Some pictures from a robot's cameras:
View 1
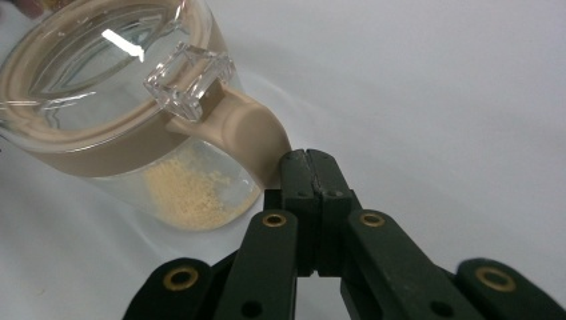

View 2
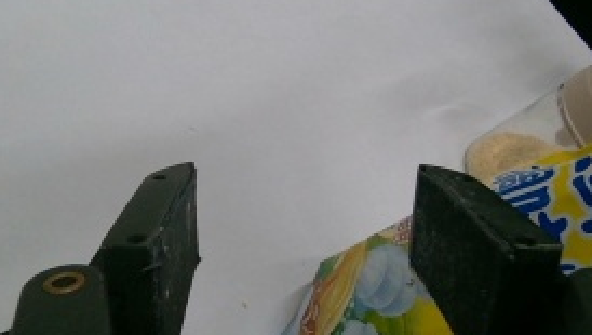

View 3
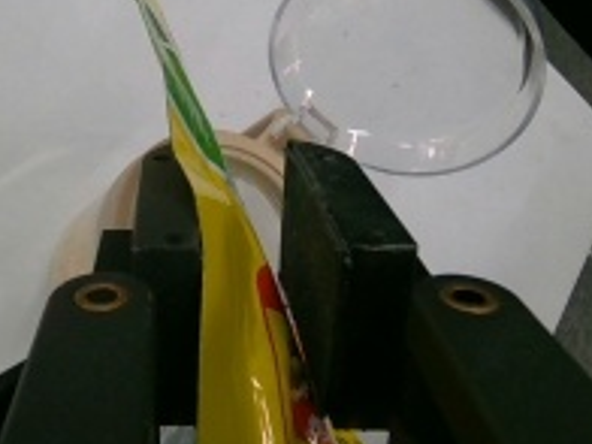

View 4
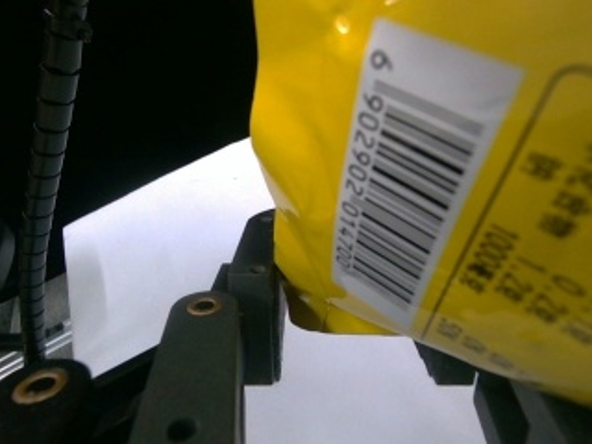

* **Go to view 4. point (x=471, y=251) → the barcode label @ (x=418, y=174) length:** 0.01 m
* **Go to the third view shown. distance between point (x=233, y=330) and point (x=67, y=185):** 0.22 m
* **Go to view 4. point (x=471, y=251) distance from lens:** 0.05 m
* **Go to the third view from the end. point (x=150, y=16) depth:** 0.27 m
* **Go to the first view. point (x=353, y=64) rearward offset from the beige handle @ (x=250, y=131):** 0.13 m
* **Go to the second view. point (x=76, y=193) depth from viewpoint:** 0.20 m
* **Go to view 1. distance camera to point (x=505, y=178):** 0.15 m
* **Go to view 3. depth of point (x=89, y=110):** 0.30 m
